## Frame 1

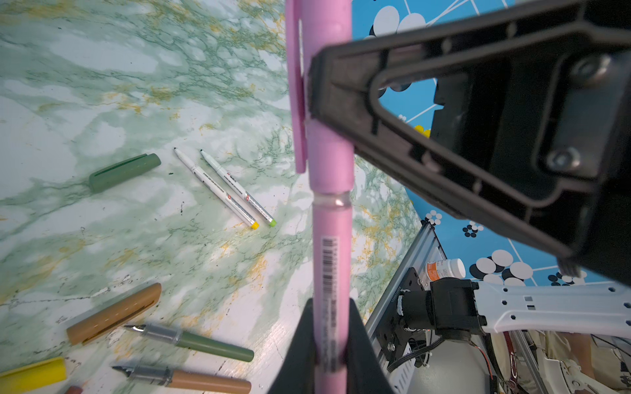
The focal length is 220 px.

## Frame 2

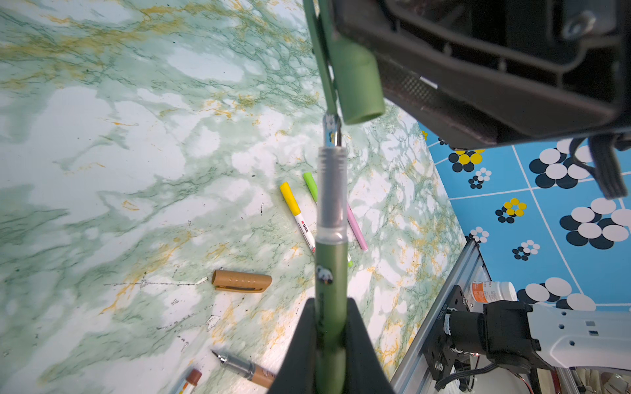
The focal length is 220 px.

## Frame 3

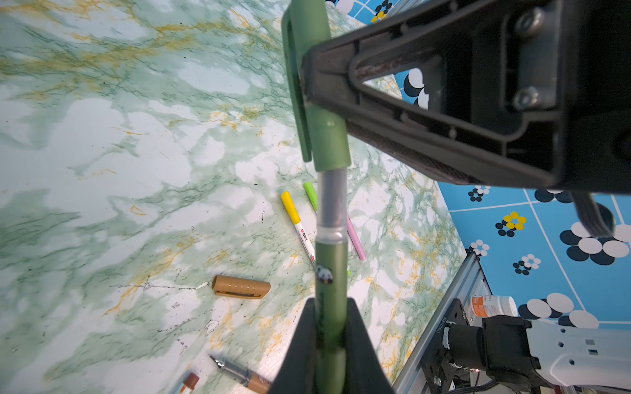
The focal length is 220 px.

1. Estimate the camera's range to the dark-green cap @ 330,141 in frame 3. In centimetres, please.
7.3
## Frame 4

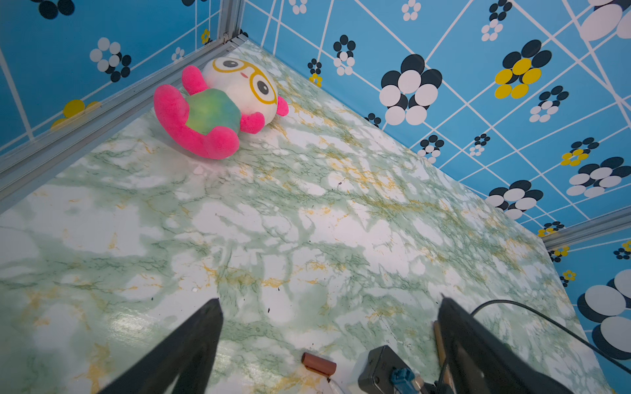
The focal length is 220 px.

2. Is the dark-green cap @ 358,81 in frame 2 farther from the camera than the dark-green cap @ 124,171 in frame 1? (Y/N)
N
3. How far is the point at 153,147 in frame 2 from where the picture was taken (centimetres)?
21.0
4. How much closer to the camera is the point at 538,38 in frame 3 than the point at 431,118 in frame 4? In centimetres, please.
54.6
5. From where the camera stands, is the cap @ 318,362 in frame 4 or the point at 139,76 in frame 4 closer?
cap @ 318,362 in frame 4
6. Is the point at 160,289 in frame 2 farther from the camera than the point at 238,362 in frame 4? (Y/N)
N
